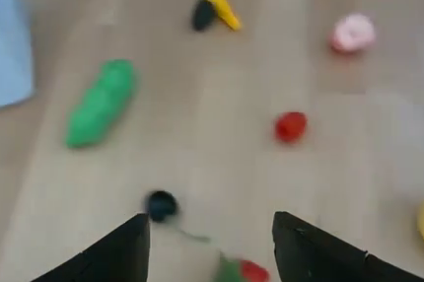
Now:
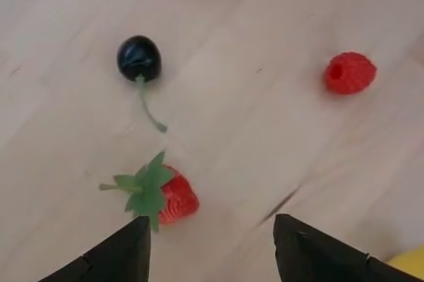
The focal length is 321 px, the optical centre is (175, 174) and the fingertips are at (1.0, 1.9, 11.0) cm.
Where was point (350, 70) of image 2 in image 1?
[290, 124]
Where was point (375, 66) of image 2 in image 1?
[301, 112]
